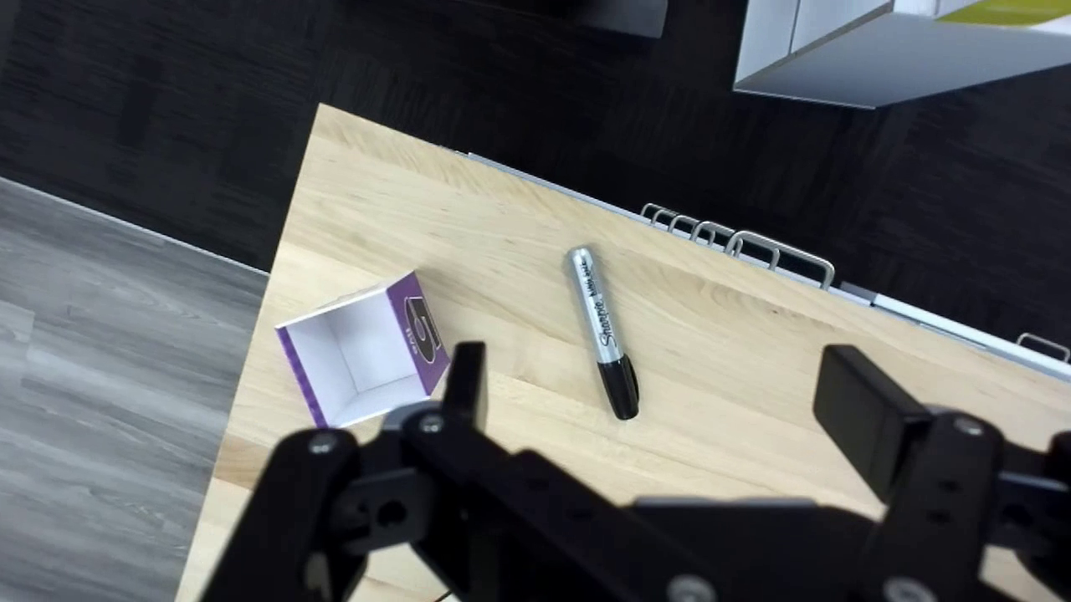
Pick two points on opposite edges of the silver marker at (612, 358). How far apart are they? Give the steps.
Actual span ≈ 13.9 cm
Edge pixels: (574, 248), (633, 418)
Span in the image = √((633 − 574)² + (418 − 248)²) = 180 px
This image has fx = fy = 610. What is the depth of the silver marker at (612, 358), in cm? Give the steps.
Distance from the camera = focal length × actual span / span in the image = 610 × 13.9 / 180 = 47.1 cm
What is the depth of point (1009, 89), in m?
1.274
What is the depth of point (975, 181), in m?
1.309
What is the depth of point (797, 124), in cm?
129.1
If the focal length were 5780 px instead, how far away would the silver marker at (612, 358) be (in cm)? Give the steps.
Distance from the camera = focal length × actual span / span in the image = 5780 × 13.9 / 180 = 446.3 cm
